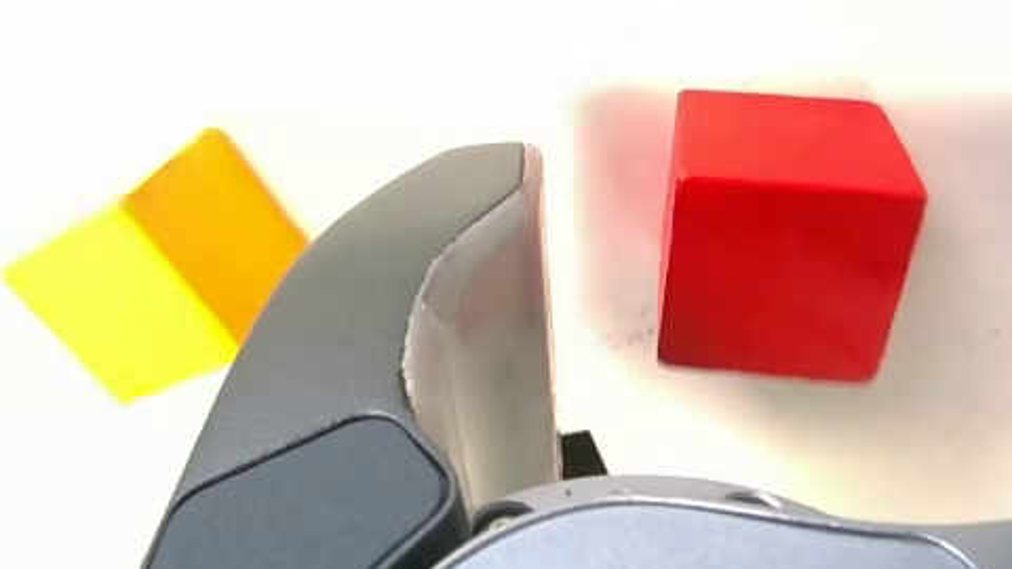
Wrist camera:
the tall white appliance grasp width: No tall white appliance visible.
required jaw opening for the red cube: 0.041 m.
